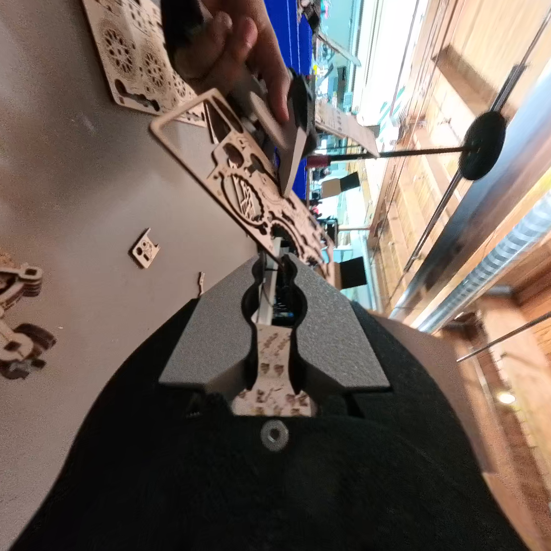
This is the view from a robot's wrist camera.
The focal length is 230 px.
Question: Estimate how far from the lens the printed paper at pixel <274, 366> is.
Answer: Roughly 15.8 in from the viewpoint.

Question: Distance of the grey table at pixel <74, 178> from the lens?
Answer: Roughly 5.9 in from the viewpoint.

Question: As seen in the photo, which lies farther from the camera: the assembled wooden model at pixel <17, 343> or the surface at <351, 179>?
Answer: The surface at <351, 179> is more distant.

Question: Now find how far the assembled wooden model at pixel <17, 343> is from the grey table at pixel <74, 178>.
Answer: That's roughly 4.6 in.

